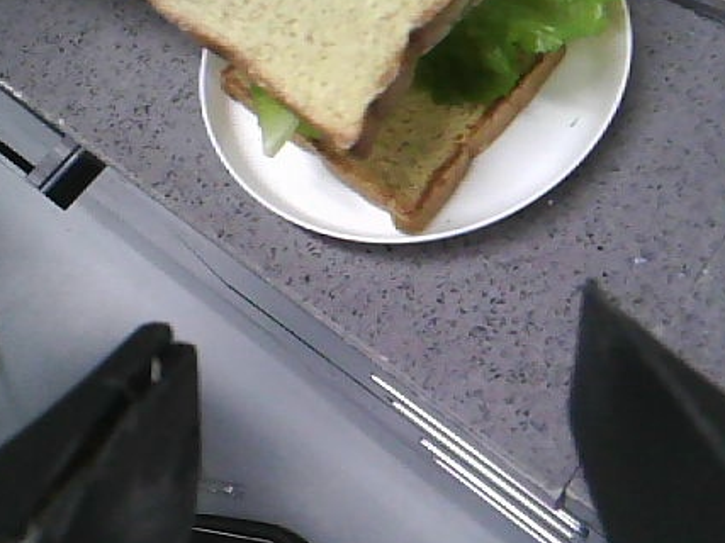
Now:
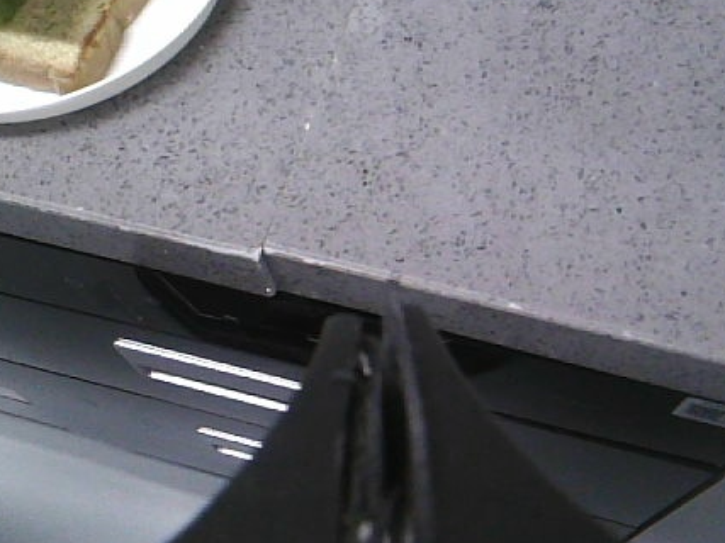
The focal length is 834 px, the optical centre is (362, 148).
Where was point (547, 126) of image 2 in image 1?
out of view
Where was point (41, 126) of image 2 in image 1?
[367, 247]
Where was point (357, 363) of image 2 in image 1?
on the gripper
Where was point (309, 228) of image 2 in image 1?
hidden
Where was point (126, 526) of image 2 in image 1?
[329, 458]
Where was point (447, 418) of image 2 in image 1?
on the gripper
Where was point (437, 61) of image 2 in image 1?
out of view
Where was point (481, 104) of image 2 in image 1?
out of view
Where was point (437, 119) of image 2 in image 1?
out of view
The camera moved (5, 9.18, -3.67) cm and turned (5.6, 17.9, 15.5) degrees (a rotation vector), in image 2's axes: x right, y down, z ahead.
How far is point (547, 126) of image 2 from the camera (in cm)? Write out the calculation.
Same point in image 1: out of view, so can't triangulate
Depth by eye ≈ 33.6 cm
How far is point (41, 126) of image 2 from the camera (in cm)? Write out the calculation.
Same point in image 1: (367, 247)
Lens distortion: small
Without the rotation = (367, 247) rotated by (-5.6, -17.9, -15.5) degrees = (139, 368)
Shift in y = 368 − 126 = 242 px
Pixels from centre = 368 − 148 = 220 px
Depth = (focal length × move down − pixels from centre × move ahead) ÷ shift = (834 × 9.18 − 220 × (-3.67)) ÷ 242 = (7656.12 − (-807.4)) ÷ 242 = 8463.52 ÷ 242 = 35.0 cm
